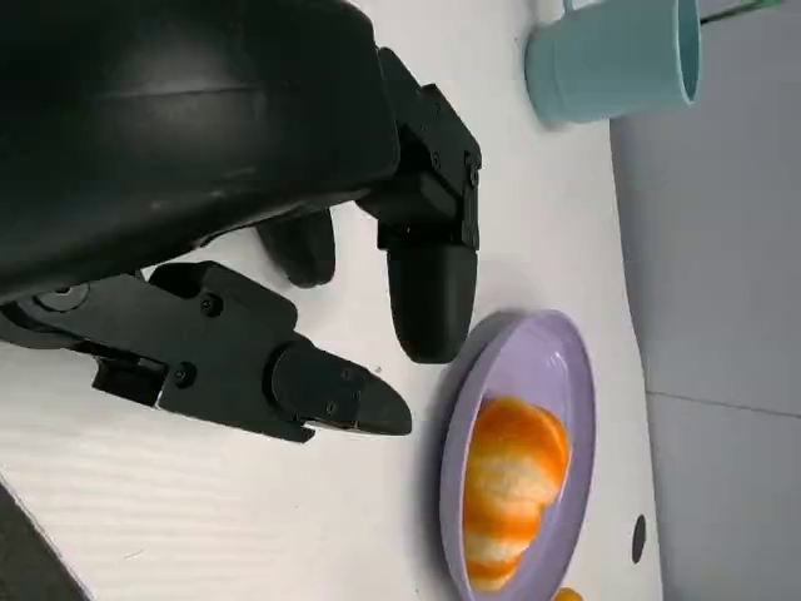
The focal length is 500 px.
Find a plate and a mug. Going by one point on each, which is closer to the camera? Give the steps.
Plate: pixel (526, 364), depth ≈ 32.3 cm
Mug: pixel (612, 56), depth ≈ 27.5 cm
Compare the depths: 27.5 < 32.3
Answer: mug
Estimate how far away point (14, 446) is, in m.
0.13
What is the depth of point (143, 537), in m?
0.15
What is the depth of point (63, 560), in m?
0.14
